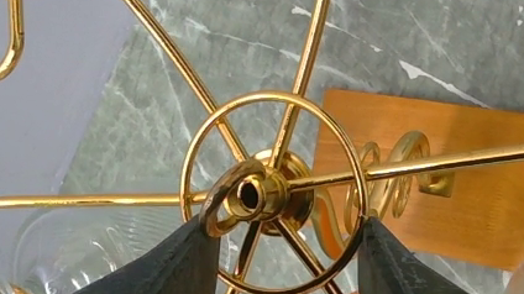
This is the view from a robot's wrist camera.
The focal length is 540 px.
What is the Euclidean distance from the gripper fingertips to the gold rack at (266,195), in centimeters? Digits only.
1.6
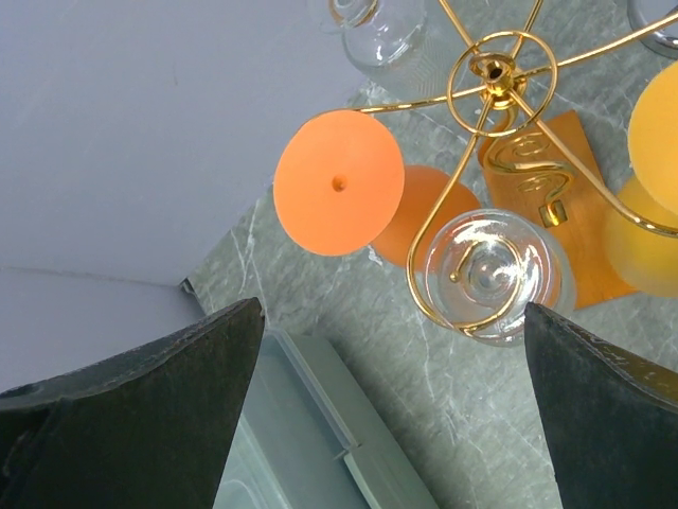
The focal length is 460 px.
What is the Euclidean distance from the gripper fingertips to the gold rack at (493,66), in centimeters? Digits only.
14.2
